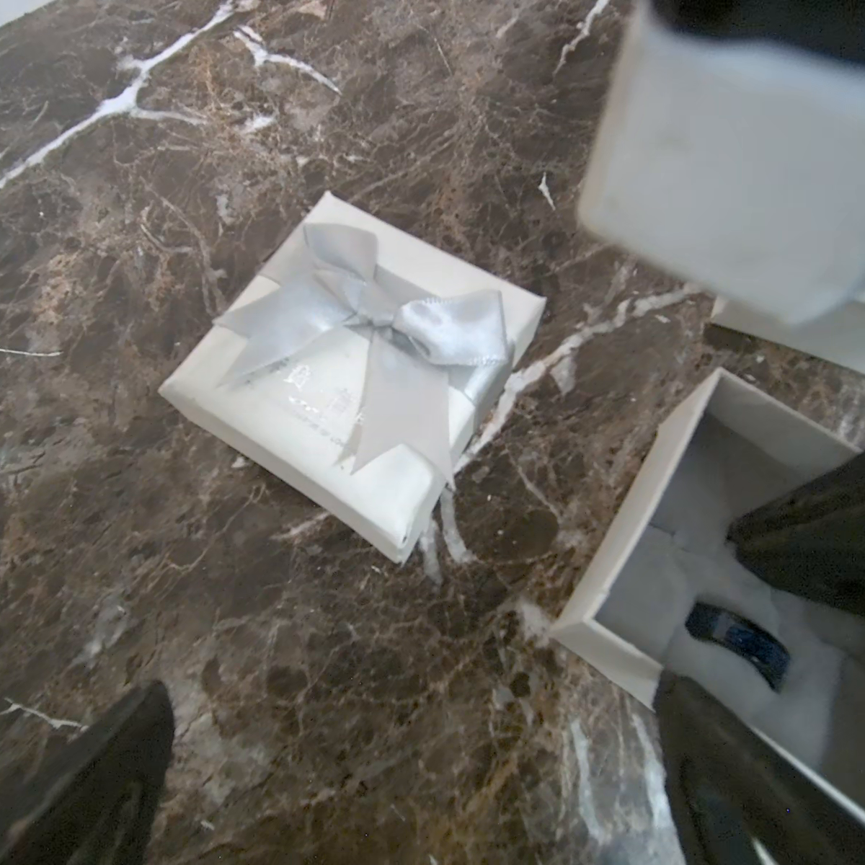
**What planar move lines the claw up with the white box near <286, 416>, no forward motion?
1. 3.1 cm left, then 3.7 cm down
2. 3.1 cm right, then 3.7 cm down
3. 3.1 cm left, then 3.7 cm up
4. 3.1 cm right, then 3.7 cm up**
3. 3.1 cm left, then 3.7 cm up

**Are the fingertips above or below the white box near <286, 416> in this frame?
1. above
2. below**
2. below

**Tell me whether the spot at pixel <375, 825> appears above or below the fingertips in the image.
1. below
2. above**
1. below

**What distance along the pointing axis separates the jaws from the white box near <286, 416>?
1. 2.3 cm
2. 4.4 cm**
2. 4.4 cm

